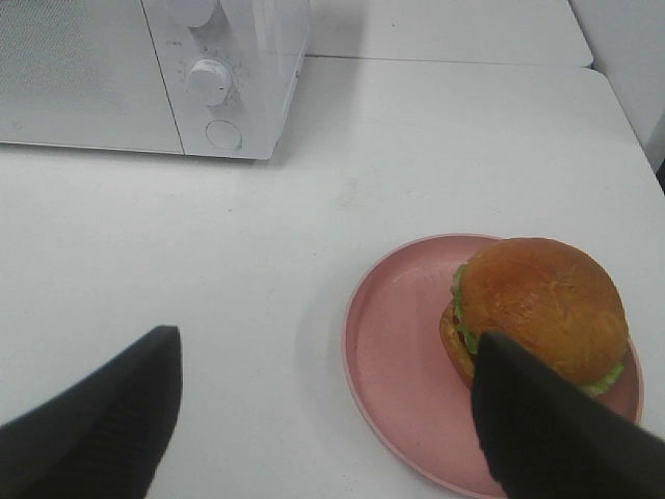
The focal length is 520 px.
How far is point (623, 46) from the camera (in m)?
0.62
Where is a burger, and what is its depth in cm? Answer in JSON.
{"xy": [536, 290], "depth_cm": 31.2}
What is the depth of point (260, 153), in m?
0.53
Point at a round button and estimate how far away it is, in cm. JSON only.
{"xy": [222, 134], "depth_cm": 51.4}
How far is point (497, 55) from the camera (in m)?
0.69
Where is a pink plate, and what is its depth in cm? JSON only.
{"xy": [409, 392], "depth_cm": 36.8}
